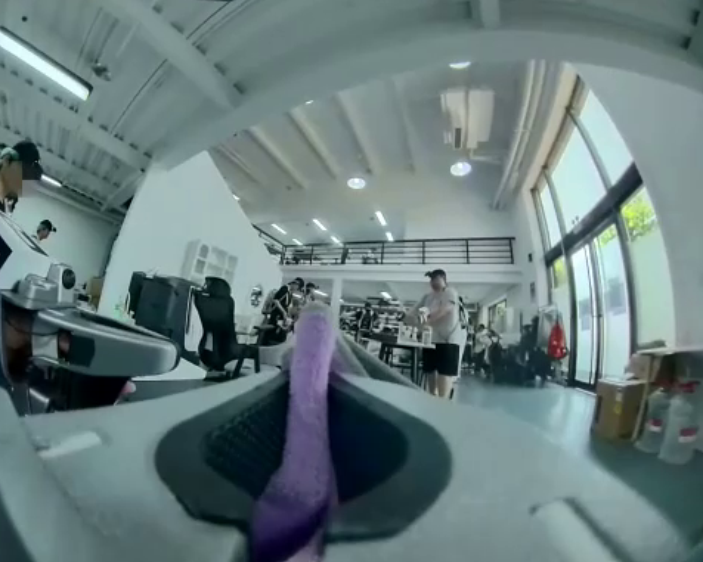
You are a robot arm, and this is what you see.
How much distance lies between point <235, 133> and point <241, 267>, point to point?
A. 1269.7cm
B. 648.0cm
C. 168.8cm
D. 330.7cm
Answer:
D
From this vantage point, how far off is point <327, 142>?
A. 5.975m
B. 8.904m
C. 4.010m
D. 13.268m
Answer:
A
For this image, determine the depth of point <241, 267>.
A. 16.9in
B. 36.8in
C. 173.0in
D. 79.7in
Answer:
C
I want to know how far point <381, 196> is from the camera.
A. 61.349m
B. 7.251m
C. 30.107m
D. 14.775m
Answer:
B
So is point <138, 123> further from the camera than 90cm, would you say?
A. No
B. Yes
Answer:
B
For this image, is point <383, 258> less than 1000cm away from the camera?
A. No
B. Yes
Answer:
B
